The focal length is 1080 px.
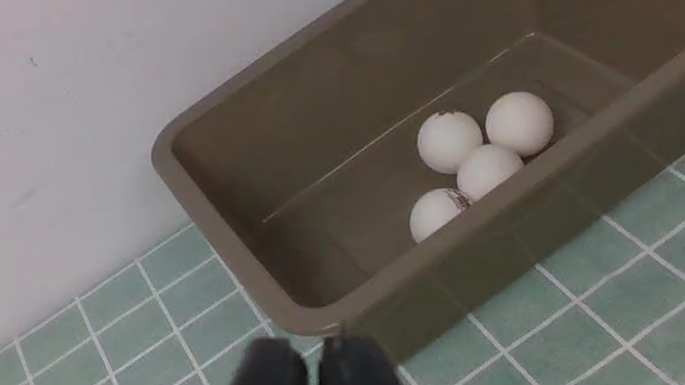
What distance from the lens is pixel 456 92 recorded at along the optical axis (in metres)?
0.733

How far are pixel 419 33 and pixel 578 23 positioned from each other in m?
0.101

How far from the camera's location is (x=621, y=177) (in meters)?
0.590

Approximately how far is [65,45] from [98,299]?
17.2 centimetres

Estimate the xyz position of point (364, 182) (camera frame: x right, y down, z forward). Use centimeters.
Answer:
(1.4, -0.6, 70.1)

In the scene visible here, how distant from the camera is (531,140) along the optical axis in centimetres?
64.0

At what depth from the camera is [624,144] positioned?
0.569m

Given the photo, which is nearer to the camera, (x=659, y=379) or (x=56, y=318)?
(x=659, y=379)

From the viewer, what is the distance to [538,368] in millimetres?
556

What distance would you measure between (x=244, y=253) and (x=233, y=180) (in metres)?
0.146

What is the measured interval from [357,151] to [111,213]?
0.553 feet

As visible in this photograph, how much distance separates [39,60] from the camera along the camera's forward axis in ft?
2.040

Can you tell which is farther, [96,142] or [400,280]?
[96,142]

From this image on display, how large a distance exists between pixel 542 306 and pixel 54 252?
1.043ft

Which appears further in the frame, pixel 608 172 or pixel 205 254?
pixel 205 254

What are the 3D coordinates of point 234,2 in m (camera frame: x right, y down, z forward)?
(-0.068, -0.119, 0.669)

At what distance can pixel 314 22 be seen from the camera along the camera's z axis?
2.207ft

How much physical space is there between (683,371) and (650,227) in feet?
0.324

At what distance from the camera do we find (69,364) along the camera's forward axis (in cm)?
65.9

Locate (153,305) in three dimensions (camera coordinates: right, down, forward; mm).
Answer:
(-119, 72, 677)

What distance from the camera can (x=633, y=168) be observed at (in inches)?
23.30
